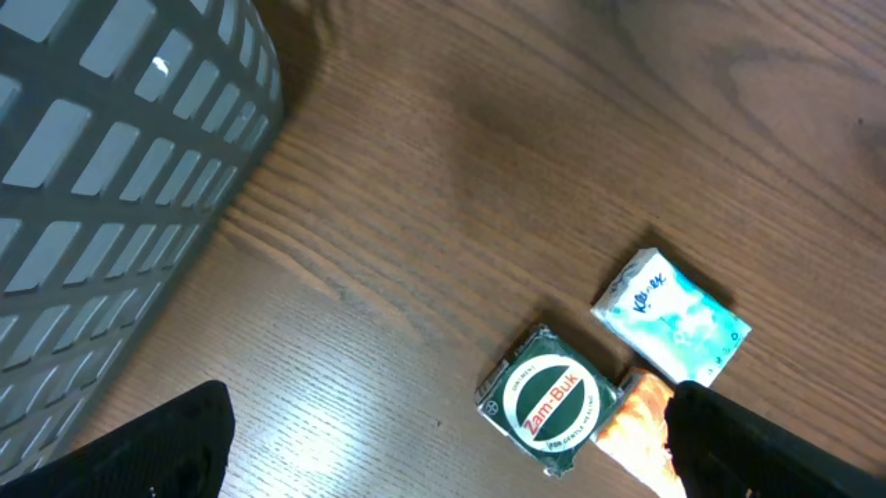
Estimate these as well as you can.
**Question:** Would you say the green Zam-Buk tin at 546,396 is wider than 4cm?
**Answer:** yep

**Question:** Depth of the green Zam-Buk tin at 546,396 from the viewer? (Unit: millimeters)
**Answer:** approx. 260mm

